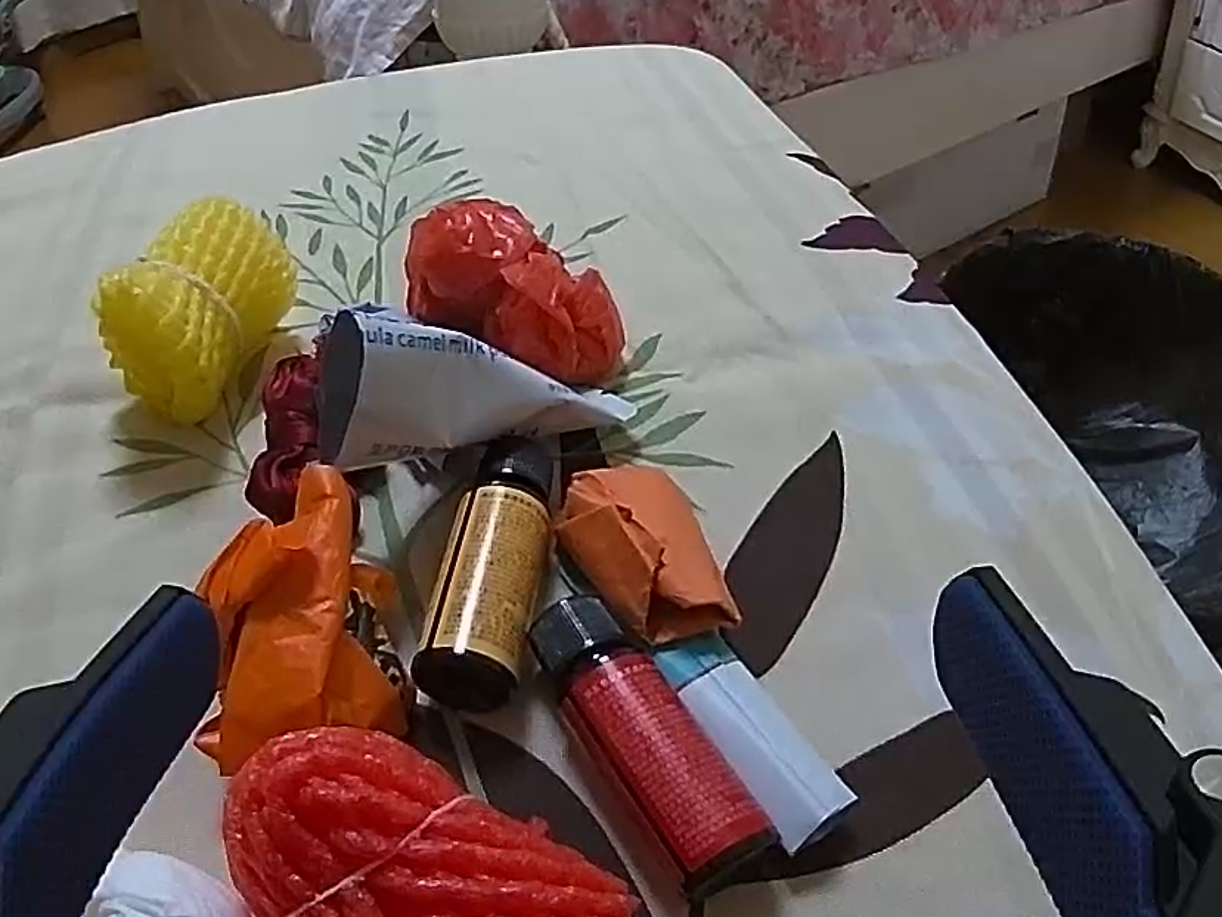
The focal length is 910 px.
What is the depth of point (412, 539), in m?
0.235
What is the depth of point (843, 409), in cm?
27.3
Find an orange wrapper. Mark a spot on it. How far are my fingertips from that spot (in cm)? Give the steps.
Where the fingertips would meet: pixel (563, 574), depth ~ 13.1 cm
Orange wrapper: pixel (629, 527), depth ~ 20.7 cm
Ahead = object depth - fingertip depth = 20.7 - 13.1 = 7.6 cm
Right of the fingertips ~ 1.5 cm
Down from the fingertips ~ 0.9 cm
Distance = sqrt(ahead**2 + right**2 + down**2) = sqrt(7.6**2 + 1.5**2 + 0.9**2) = 7.8 cm
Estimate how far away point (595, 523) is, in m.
0.213
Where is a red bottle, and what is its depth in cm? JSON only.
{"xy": [620, 708], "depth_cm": 17.3}
